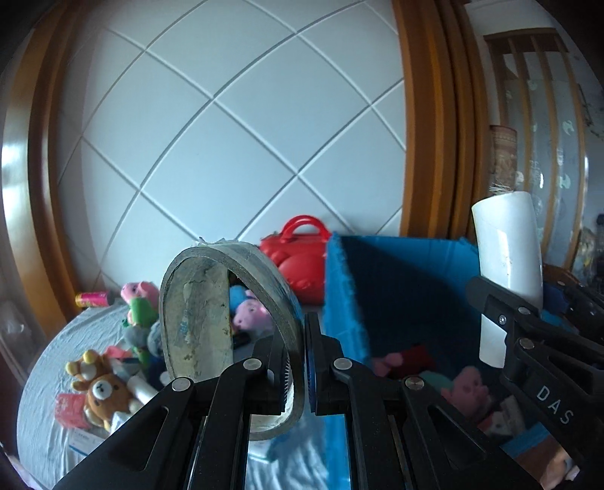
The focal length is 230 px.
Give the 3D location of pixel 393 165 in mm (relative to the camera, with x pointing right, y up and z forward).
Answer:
(398, 381, 852)

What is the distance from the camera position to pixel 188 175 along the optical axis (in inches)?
28.33

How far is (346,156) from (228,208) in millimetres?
479

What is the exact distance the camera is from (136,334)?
442mm

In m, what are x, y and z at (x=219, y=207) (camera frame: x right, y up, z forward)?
(-0.279, 0.181, 0.789)

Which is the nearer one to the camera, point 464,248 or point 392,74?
point 464,248

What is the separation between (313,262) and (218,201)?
0.40m

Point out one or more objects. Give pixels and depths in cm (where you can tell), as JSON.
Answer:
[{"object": "blue crate", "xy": [342, 302], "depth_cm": 31.7}, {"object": "red case", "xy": [302, 256], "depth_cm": 71.5}, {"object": "round table", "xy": [49, 362]}]

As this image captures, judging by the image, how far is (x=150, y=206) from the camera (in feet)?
2.38

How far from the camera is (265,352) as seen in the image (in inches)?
3.66

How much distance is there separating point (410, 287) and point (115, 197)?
107.8 cm

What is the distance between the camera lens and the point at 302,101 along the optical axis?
696 millimetres

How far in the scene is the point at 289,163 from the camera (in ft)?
2.56

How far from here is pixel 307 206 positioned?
2.799 ft

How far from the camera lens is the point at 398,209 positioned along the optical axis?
93.3cm

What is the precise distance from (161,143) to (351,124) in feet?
2.31

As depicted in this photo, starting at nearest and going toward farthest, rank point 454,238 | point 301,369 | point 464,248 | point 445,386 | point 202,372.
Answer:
point 301,369 → point 202,372 → point 445,386 → point 464,248 → point 454,238

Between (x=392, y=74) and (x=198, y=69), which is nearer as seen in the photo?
(x=198, y=69)
